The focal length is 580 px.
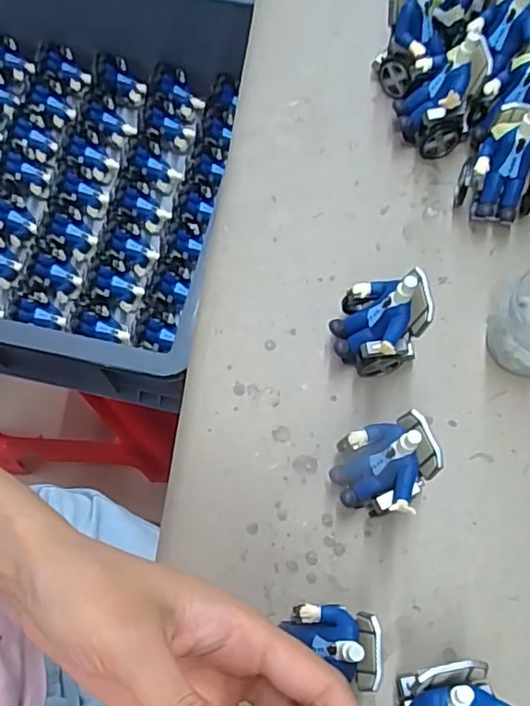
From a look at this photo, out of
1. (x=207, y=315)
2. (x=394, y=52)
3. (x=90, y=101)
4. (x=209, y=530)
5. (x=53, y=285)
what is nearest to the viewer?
(x=209, y=530)

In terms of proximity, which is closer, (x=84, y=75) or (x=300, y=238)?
(x=300, y=238)

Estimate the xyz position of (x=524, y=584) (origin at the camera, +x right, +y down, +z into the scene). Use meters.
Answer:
(0.144, 0.129, 0.302)

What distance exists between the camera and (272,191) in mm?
418

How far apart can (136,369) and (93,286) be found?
0.169 m

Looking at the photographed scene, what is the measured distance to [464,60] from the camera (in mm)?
390

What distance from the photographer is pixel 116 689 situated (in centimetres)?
20.6

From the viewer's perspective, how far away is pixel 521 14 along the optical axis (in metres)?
0.410

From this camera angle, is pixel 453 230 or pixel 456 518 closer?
pixel 456 518

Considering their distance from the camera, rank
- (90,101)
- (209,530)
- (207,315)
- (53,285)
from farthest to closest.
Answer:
(90,101) > (53,285) > (207,315) > (209,530)

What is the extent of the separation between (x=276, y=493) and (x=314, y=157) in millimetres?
237

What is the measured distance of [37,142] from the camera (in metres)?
0.711

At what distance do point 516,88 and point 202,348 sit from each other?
0.254 m

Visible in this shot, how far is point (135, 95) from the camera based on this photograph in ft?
2.457

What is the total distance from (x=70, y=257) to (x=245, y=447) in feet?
1.300

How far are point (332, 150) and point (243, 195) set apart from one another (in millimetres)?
70

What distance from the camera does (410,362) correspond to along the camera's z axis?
0.359m

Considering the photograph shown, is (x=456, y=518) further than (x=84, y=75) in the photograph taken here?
No

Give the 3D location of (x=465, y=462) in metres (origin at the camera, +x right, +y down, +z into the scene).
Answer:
(0.118, 0.066, 0.334)

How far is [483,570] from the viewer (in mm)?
305

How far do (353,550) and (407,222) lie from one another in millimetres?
221

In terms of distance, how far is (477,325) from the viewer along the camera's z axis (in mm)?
373

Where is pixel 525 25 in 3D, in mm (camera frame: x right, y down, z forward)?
(166, -201, 412)
